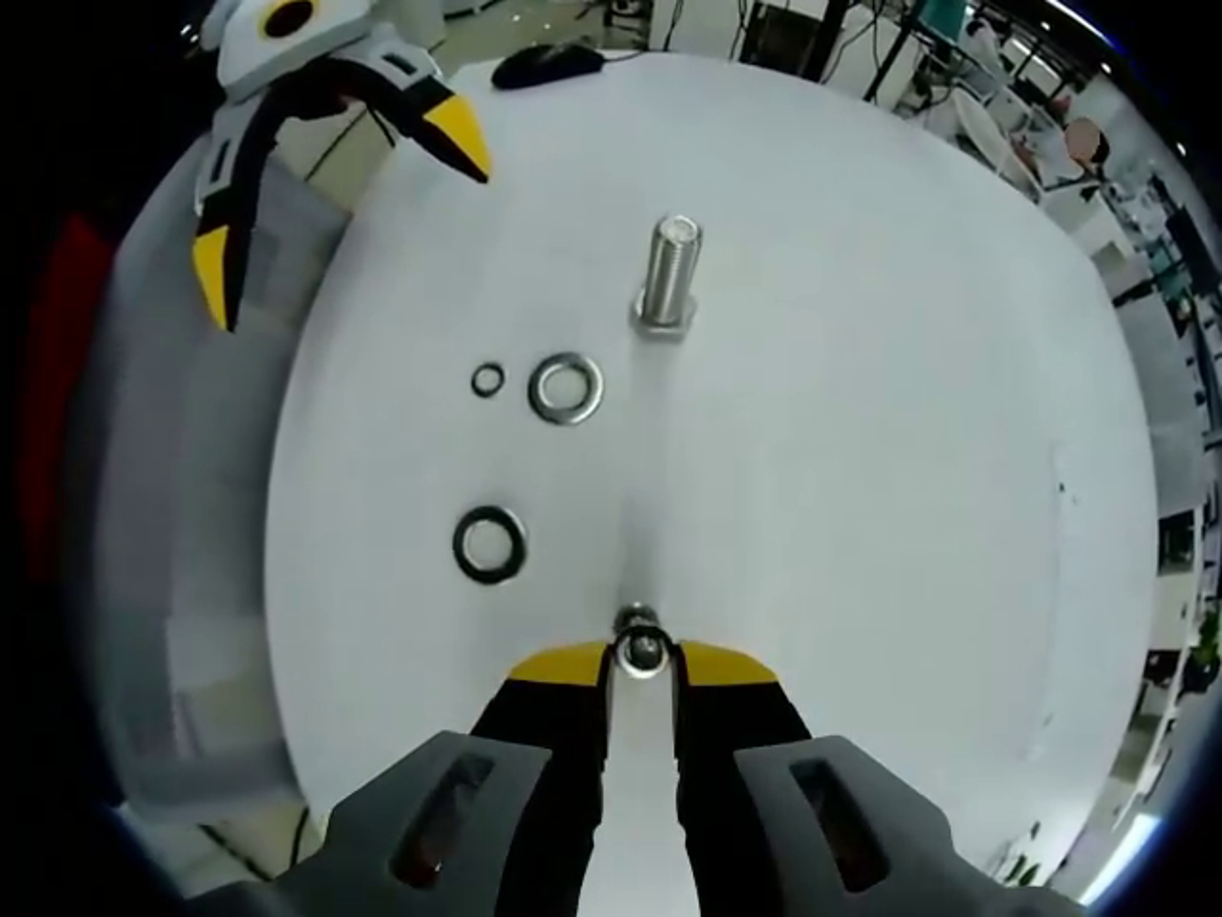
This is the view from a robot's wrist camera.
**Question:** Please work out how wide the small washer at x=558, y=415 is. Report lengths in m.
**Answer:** 0.036 m

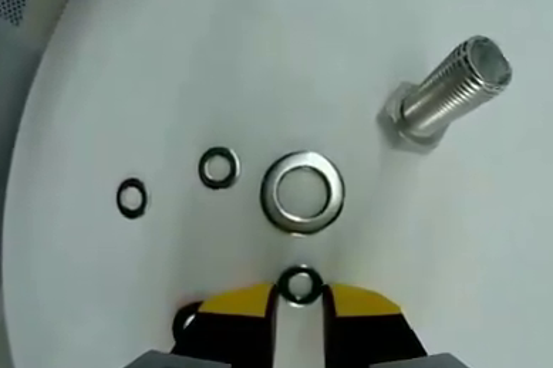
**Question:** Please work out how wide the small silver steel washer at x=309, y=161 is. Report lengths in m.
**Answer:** 0.037 m

